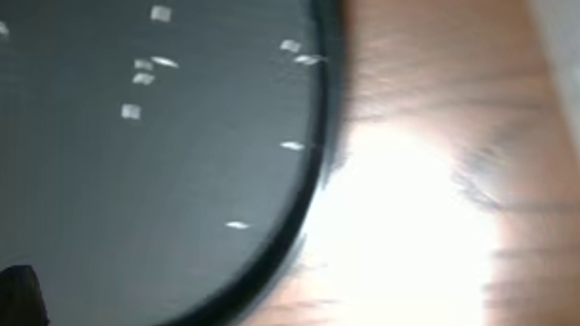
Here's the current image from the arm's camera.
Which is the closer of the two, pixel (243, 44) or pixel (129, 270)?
It's pixel (243, 44).
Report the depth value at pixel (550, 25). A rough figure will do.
Roughly 232mm from the viewpoint.
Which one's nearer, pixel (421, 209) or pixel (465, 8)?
The closer one is pixel (465, 8).
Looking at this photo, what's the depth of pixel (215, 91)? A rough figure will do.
Somewhere near 296mm.
